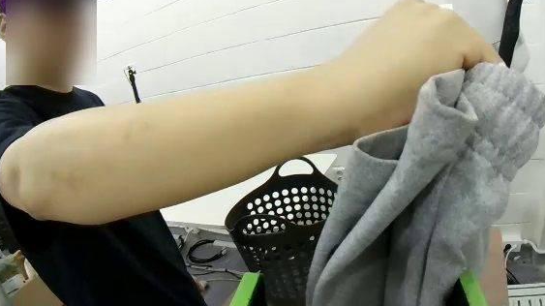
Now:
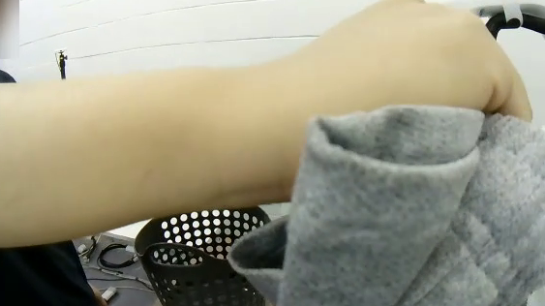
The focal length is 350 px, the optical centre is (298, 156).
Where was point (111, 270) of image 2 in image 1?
[201, 265]
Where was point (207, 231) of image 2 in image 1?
[288, 208]
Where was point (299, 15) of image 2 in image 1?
[351, 2]
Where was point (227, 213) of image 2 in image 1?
[304, 190]
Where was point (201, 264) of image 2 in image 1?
[284, 231]
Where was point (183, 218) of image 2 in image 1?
[266, 198]
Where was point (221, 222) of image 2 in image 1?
[300, 198]
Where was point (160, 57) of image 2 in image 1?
[225, 59]
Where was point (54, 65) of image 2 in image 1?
[124, 80]
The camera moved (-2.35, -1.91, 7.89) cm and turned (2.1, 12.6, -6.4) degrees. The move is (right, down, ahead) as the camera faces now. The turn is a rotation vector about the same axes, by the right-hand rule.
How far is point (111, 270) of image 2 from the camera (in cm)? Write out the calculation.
In image 1: (201, 265)
Lens distortion: too large to triangulate
Estimated depth ~ 208.8 cm
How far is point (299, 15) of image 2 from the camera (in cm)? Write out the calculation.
In image 1: (351, 2)
Lens distortion: too large to triangulate
Estimated depth ~ 158.5 cm
